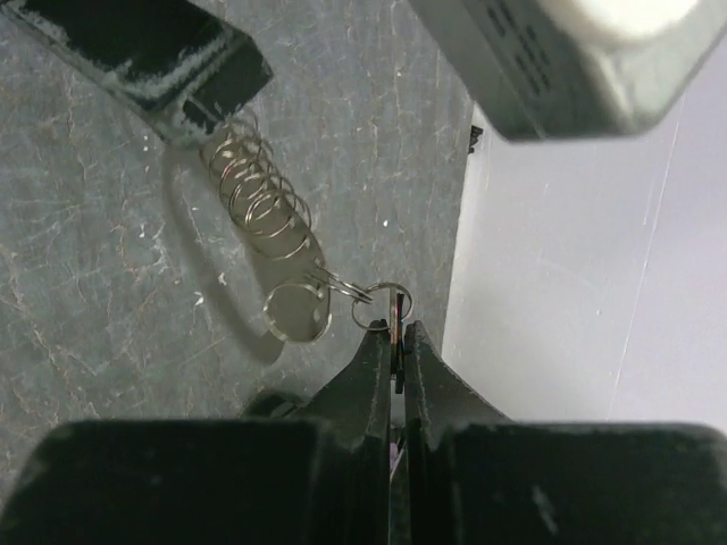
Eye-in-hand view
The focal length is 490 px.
How long would a straight line from pixel (369, 182) to pixel (516, 39) be? Report lengths in cm.
Answer: 45.6
Of pixel (75, 172) and pixel (615, 100), which is a longer way from the camera?
Answer: pixel (75, 172)
Say how far pixel (116, 140) is from pixel (75, 172). Report lengths in cm.
Answer: 3.3
Find the difference in distance from the camera, pixel (369, 182) versus pixel (116, 140). Report lengths in cm.
Answer: 18.1
What's the distance between pixel (615, 100) and pixel (717, 149)? Report lengths in cm.
Answer: 53.6
